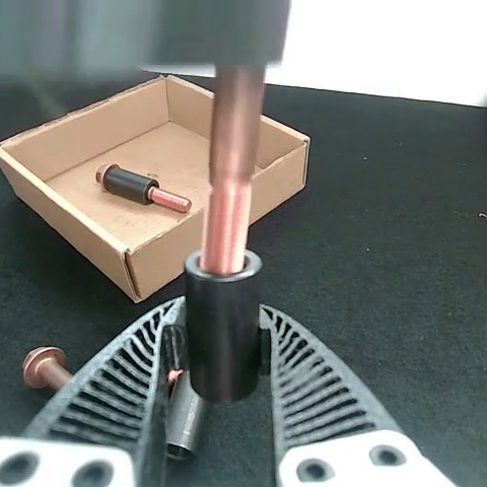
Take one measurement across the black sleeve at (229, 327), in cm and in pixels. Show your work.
Physical size ≈ 1.8 cm
Opposite edges: (186, 327), (259, 327)
Size in pixels = 259 - 186 = 73 px
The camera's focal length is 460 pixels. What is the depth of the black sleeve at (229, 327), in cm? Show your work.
Distance from the camera = focal length × physical size / size in pixels = 460 × 1.8 / 73 = 11.3 cm
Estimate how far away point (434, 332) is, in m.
0.257
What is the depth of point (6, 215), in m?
0.352
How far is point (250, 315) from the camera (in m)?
0.113
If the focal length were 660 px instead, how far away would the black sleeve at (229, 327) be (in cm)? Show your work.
Distance from the camera = focal length × physical size / size in pixels = 660 × 1.8 / 73 = 16.3 cm
